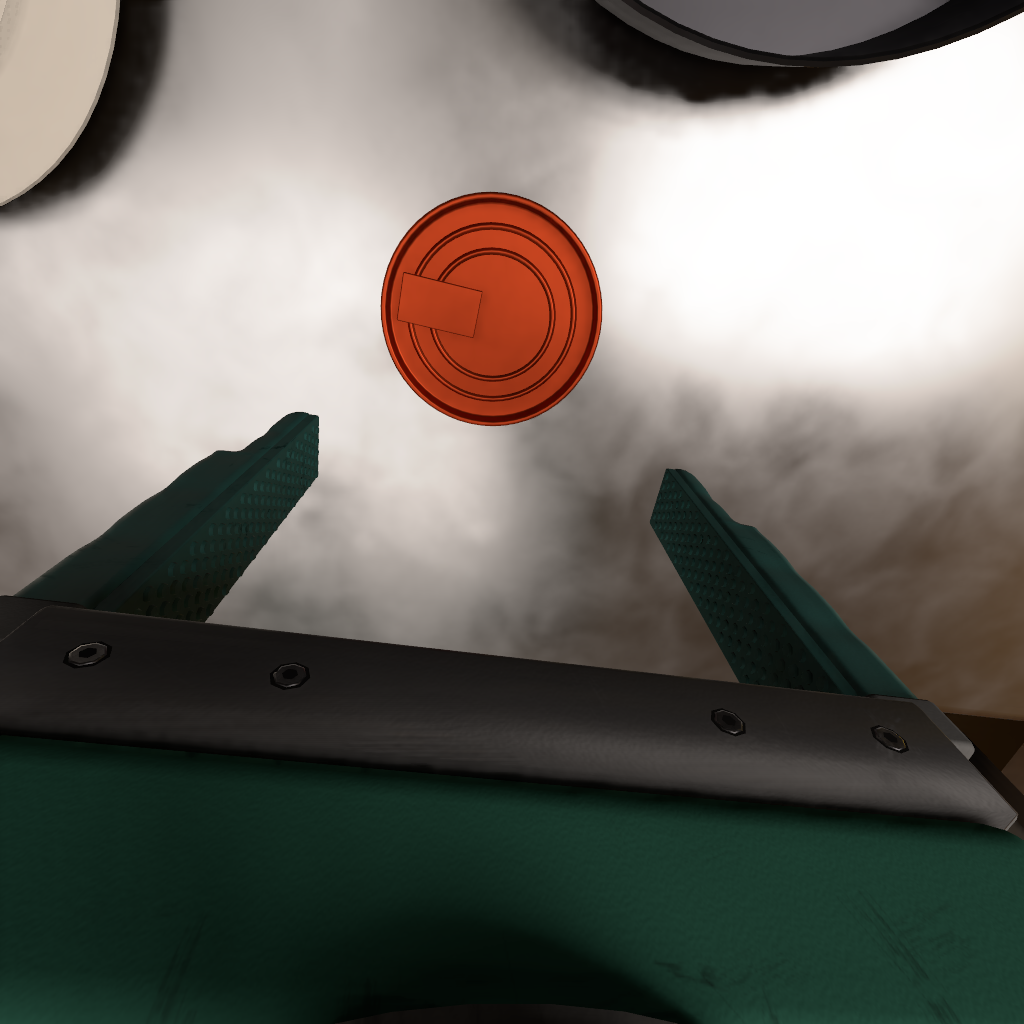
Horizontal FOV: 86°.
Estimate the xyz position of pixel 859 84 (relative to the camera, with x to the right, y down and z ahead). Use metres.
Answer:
(0.154, -0.189, 0.243)

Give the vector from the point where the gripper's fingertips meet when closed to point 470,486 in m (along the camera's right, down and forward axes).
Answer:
(-0.017, 0.000, 0.113)

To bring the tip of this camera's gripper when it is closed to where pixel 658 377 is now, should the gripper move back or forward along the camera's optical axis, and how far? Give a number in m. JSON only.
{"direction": "forward", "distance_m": 0.089}

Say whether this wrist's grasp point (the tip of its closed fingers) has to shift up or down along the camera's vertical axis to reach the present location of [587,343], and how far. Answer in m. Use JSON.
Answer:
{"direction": "up", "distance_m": 0.038}

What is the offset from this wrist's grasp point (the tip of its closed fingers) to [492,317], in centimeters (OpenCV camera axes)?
(0.1, -4.5, -3.7)

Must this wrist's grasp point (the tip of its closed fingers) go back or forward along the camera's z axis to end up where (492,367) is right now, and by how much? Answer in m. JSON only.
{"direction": "back", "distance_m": 0.030}

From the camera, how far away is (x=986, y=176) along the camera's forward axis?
26.0 centimetres

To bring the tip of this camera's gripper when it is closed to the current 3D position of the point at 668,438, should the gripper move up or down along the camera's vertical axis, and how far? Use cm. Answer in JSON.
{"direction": "up", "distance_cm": 2.7}

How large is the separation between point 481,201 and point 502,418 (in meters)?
0.063

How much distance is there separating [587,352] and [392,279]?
6.4 cm

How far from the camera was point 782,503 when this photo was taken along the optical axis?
0.332m

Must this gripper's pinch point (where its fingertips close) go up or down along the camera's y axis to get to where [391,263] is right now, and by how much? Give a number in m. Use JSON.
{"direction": "up", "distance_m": 0.057}

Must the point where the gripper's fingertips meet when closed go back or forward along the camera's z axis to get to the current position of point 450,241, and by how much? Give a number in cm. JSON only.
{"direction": "back", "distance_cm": 4.7}

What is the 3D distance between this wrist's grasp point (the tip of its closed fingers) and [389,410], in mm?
117

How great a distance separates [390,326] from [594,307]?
0.063 m

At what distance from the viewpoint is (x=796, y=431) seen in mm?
312

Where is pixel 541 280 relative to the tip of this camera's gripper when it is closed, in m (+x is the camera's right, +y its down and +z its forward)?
(0.016, -0.055, -0.042)

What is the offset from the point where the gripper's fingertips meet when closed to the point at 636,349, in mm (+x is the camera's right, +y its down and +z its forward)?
(73, -71, 82)

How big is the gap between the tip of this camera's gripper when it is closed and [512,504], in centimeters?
12.0

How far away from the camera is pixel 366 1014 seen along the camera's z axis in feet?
0.133
